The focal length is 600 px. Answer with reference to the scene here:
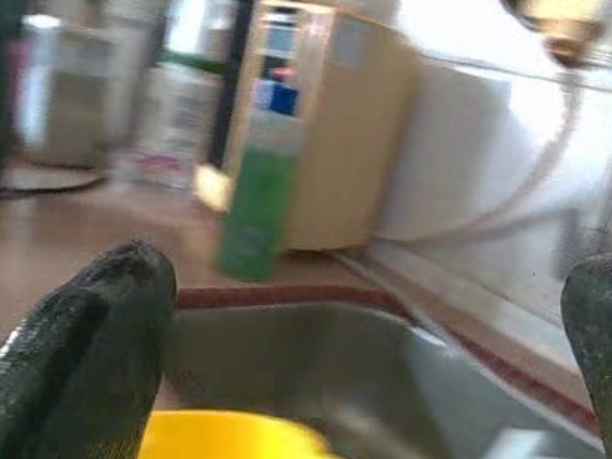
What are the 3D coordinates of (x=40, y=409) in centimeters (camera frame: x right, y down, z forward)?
(-2.7, 1.8, 6.0)

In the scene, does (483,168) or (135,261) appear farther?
(483,168)

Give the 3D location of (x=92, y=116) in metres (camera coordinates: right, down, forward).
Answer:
(-0.304, -0.162, 0.862)

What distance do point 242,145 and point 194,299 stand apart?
156 mm

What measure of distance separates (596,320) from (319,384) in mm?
584

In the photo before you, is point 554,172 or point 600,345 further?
point 554,172

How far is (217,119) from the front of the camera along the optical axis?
79.1 cm

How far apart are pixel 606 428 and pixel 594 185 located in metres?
0.547

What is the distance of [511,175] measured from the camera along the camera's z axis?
64.3 cm

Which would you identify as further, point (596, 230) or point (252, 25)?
point (252, 25)

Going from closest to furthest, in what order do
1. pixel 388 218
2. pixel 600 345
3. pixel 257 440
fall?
1. pixel 600 345
2. pixel 257 440
3. pixel 388 218

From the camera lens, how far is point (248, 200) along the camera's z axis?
58.3 cm

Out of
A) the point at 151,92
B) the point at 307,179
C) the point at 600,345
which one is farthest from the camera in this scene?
the point at 151,92

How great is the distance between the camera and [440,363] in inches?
23.27

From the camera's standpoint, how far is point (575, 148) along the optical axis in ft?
1.939

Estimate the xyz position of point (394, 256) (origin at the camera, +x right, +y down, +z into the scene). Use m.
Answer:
(0.114, 0.035, 0.758)

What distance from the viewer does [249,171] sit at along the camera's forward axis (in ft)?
1.894

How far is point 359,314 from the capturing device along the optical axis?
0.643 metres

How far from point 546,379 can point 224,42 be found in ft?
2.007

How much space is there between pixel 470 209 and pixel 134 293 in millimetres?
634

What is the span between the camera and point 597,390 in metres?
0.089

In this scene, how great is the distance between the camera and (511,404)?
527mm

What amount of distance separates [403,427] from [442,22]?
477 mm
